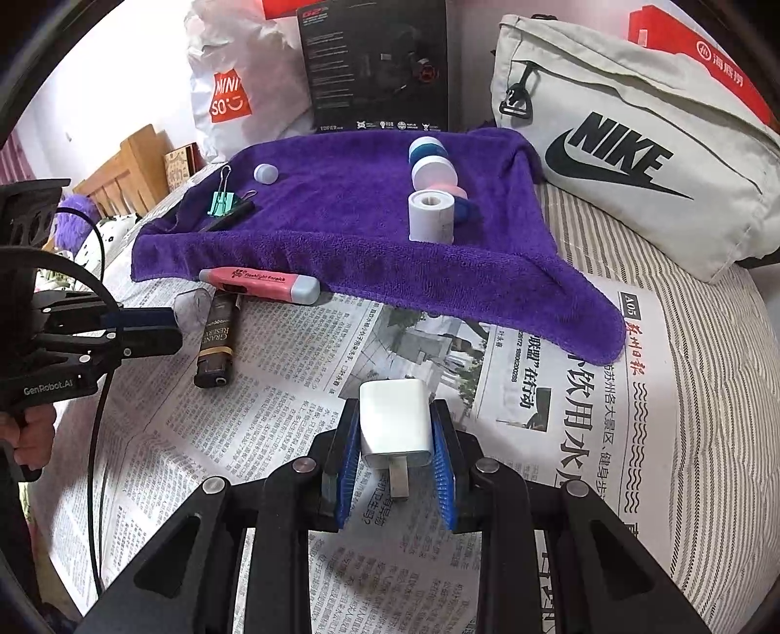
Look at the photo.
Input: With fake shallow focus locked on the nearest part of the scene, which of the white charger plug or the white tape roll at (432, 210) would look softer?
A) the white charger plug
B) the white tape roll
Output: B
Input: With a gradient filter shading the upper part of the frame, which of the white charger plug or the white tape roll receives heavier shading?
A) the white charger plug
B) the white tape roll
Output: B
